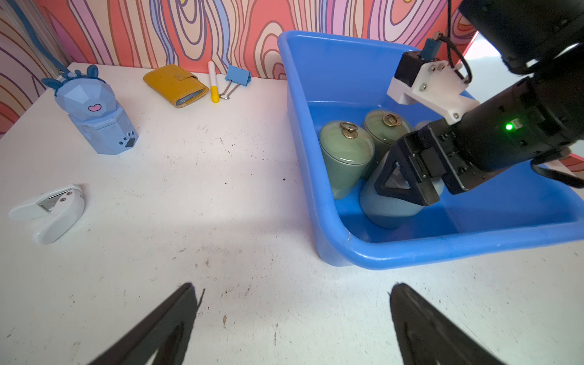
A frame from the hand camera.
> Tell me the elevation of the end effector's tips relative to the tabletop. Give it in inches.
about 6.4 in
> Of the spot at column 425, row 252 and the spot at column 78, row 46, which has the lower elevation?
the spot at column 78, row 46
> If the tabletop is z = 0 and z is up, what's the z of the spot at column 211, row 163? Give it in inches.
about 0.0 in
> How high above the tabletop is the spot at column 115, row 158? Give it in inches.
about 0.0 in
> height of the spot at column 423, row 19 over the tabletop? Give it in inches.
about 5.6 in
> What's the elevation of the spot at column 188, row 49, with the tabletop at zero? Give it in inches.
about 1.2 in
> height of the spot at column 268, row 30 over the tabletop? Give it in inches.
about 3.2 in
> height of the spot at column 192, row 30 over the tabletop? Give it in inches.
about 2.6 in
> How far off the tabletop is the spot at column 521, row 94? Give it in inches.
about 8.2 in
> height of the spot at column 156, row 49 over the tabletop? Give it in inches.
about 1.0 in
